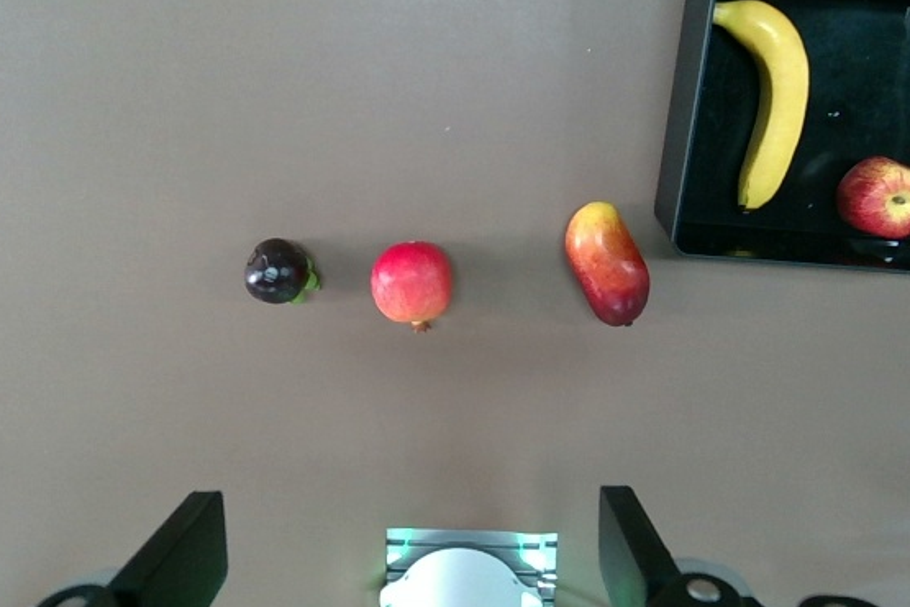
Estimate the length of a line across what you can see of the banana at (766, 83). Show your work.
Real size: about 15.9 cm
Edges: (755, 1), (780, 185)
Apparent size = sqrt((780 - 755)^2 + (185 - 1)^2) = 186 px
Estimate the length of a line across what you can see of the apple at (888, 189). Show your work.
Real size: about 6.3 cm
Edges: (870, 234), (899, 164)
Apparent size = sqrt((899 - 870)^2 + (234 - 164)^2) = 76 px
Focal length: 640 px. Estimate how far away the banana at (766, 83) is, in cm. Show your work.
Depth = focal length * real size / apparent size = 640 * 15.9 / 186 = 54.7 cm
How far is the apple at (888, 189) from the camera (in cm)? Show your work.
Depth = focal length * real size / apparent size = 640 * 6.3 / 76 = 53.1 cm
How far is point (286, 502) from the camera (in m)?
0.72
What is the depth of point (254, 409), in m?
0.69
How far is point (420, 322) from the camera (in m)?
0.61
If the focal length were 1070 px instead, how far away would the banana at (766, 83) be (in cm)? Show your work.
Depth = focal length * real size / apparent size = 1070 * 15.9 / 186 = 91.5 cm
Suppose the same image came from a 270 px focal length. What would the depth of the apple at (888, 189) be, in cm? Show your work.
Depth = focal length * real size / apparent size = 270 * 6.3 / 76 = 22.4 cm
